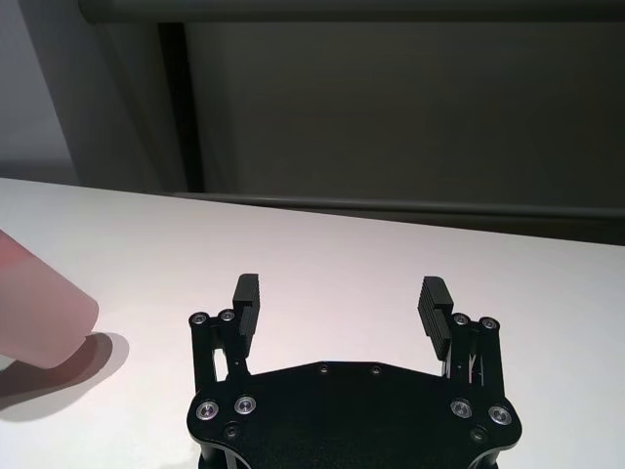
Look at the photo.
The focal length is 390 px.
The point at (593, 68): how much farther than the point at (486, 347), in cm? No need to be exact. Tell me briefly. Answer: Just about 65 centimetres.
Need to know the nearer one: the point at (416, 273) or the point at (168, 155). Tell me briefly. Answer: The point at (416, 273), by the look of it.
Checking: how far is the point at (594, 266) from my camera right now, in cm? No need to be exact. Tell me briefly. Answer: 38 centimetres.
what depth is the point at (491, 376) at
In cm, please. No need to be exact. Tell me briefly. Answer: The point at (491, 376) sits about 13 centimetres away.
